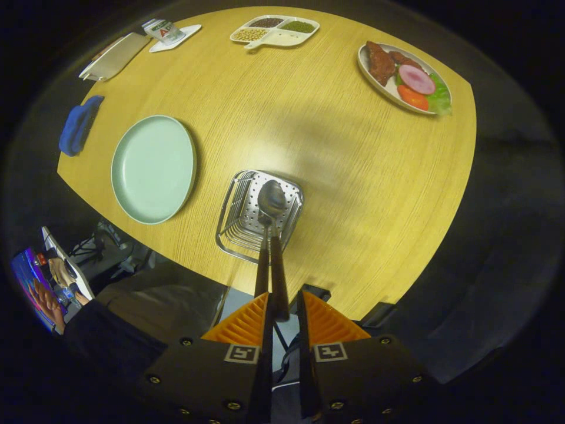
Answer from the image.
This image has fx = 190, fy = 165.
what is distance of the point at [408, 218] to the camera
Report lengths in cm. 27.6
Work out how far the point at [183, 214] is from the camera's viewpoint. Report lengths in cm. 30.8
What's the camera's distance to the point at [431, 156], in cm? 24.6
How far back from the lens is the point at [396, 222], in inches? 11.0
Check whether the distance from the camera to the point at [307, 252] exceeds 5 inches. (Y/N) Y
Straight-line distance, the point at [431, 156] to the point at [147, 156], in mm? 503
